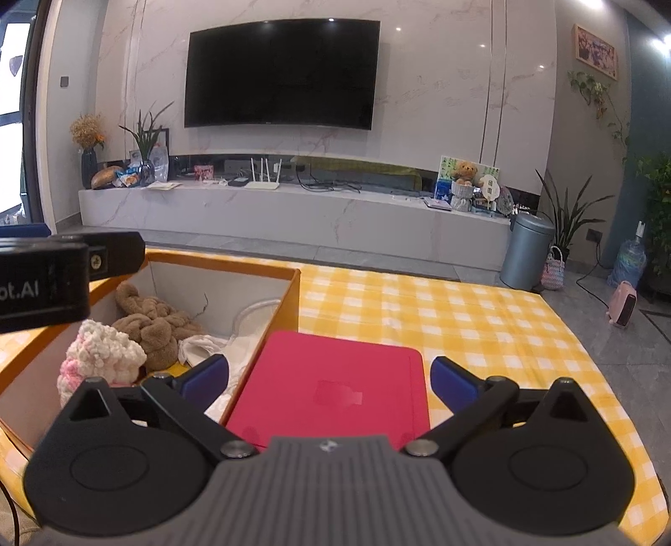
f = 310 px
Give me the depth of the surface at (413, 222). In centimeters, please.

about 163.3 centimeters

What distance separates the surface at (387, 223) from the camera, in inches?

about 65.2 inches

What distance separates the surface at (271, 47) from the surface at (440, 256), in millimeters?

about 1559 millimeters

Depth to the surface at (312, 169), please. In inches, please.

about 71.9 inches

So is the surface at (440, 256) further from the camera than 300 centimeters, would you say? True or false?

false

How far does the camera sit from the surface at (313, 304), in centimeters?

about 48.0 centimeters

